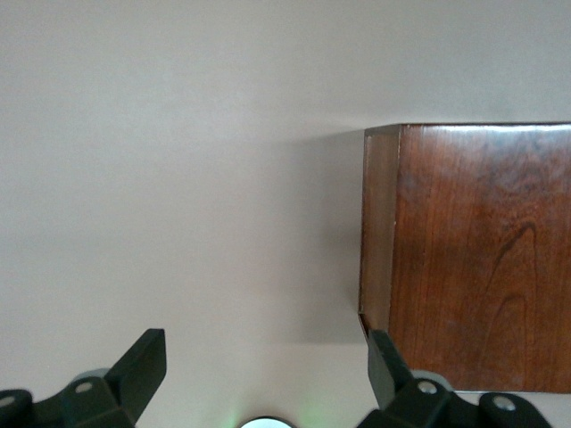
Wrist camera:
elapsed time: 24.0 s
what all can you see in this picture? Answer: there's a glossy brown wooden block or cabinet, a plain pale surface, two black gripper fingers and part of a bright round thing at the bottom edge.
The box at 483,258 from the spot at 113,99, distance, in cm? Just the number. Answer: 61.7
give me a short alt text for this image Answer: open black gripper near a glossy wooden block
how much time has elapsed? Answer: 24.0 seconds have elapsed.
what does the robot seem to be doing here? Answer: it's hard to tell from one frame, but the open gripper is near a brown wooden object and isn't clearly holding anything.
